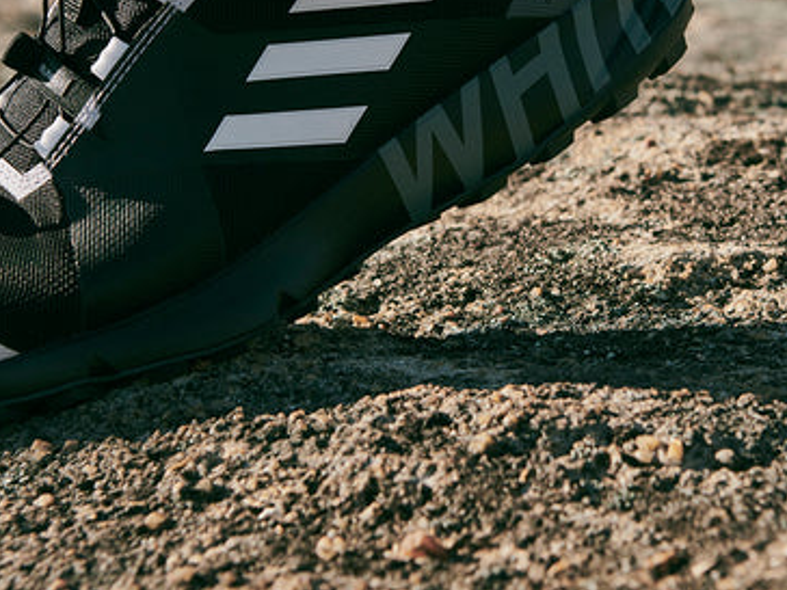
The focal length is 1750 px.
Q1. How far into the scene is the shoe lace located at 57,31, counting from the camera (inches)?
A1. 22 inches

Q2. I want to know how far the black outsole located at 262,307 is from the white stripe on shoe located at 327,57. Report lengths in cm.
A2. 8 centimetres

